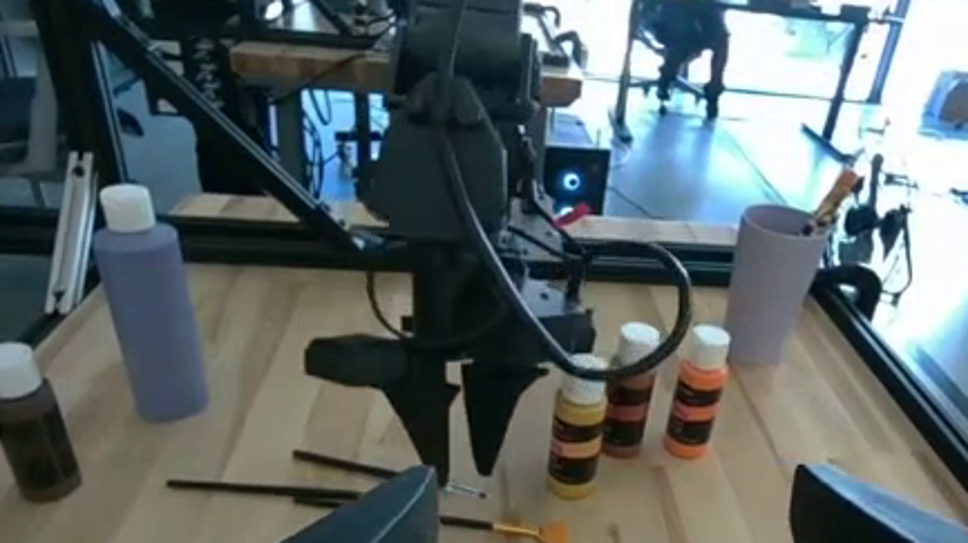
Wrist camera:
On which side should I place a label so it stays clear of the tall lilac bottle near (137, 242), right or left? right
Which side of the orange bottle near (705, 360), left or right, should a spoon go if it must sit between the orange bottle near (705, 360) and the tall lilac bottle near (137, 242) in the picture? left
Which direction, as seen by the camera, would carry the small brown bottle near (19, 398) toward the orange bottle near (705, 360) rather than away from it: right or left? right
